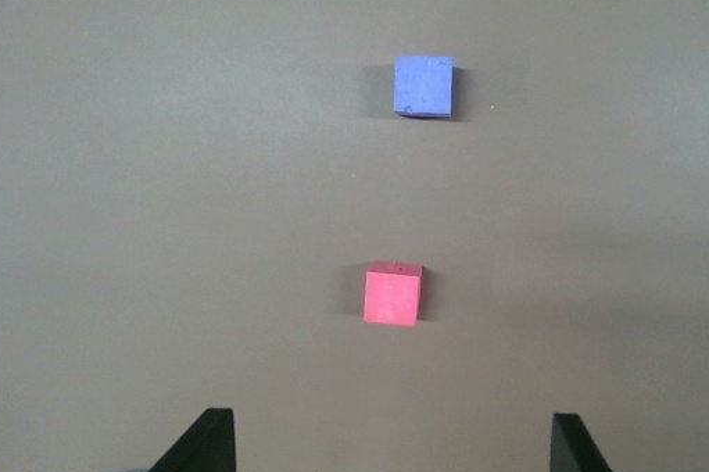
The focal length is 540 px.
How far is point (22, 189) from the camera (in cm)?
66.4
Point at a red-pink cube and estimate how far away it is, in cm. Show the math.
Position in the image: (391, 293)
Opposite edges: (390, 323), (395, 262)
Span in the image = sqrt((395 - 390)^2 + (323 - 262)^2) = 61 px
Actual span ≈ 7.1 cm
Distance = focal length * actual span / span in the image = 540 * 7.1 / 61 = 62.9 cm
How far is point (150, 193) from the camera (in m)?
0.659
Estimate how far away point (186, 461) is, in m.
0.120
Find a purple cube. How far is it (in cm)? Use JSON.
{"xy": [425, 86], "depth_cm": 57.2}
